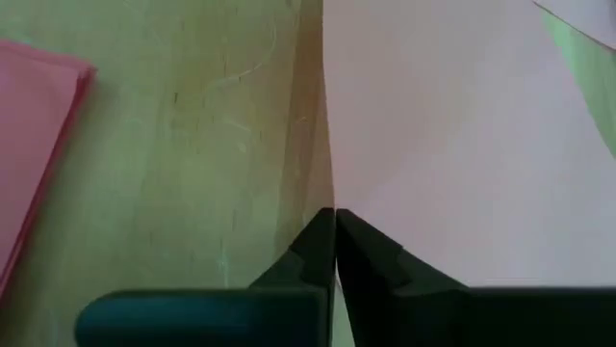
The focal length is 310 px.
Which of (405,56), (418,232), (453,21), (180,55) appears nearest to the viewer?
(180,55)

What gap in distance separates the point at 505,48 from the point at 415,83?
9.2 centimetres

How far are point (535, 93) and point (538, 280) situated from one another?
120 mm

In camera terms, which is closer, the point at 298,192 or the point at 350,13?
the point at 298,192

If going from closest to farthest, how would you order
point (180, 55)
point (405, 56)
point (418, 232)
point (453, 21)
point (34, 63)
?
point (34, 63), point (180, 55), point (418, 232), point (405, 56), point (453, 21)

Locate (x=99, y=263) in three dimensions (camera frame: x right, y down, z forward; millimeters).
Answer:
(-58, 25, 87)

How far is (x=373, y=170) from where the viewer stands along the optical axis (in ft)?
0.460

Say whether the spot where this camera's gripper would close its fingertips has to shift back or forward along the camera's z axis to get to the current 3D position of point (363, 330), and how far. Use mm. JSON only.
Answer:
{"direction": "back", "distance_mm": 35}

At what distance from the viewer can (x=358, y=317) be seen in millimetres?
77

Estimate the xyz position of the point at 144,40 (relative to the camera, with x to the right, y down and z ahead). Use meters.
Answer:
(-0.055, -0.045, 0.106)

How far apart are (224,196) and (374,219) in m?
0.065

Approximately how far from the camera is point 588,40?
0.256 meters

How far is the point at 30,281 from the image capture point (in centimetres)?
8.0

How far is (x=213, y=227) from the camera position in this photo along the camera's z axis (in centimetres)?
10.3

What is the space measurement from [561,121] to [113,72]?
0.263m

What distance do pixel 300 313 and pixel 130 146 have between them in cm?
8.5

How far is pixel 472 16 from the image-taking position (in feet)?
0.645

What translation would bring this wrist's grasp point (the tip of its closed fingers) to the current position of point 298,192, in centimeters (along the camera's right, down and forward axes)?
(-1.3, -1.2, 1.0)

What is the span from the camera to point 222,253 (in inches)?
4.02

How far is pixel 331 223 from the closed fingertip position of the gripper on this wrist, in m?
0.018

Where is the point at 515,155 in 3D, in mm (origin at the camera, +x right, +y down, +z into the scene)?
(124, -11, 184)

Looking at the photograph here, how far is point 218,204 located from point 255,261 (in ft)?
0.075

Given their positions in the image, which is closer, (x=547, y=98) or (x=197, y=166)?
(x=197, y=166)

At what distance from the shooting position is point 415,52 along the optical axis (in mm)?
168

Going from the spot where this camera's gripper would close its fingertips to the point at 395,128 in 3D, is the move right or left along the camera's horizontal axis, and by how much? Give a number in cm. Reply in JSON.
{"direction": "right", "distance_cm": 3.2}

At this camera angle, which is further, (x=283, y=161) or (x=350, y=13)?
(x=350, y=13)

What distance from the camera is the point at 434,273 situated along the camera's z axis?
0.211 feet
